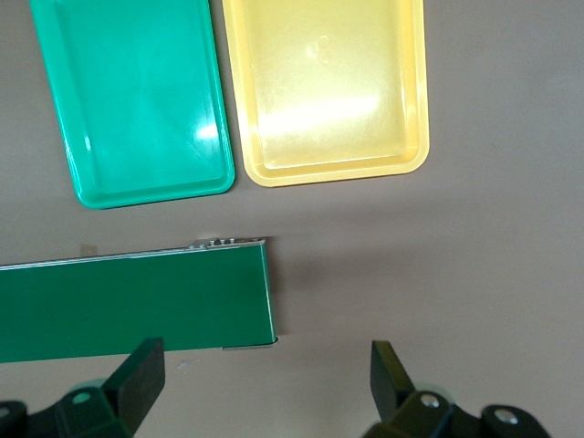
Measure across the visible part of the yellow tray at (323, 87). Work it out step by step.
True span: about 26.6 cm
Edges: (235, 94), (426, 86)
Apparent span = sqrt((426 - 235)^2 + (94 - 86)^2) = 191 px
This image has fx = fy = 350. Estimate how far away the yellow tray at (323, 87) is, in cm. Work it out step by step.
Distance from the camera = focal length * true span / apparent span = 350 * 26.6 / 191 = 48.7 cm
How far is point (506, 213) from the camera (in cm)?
53.1
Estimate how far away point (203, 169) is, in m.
0.547
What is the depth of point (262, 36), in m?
0.506
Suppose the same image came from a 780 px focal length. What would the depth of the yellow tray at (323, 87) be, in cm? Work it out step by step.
Distance from the camera = focal length * true span / apparent span = 780 * 26.6 / 191 = 108.6 cm
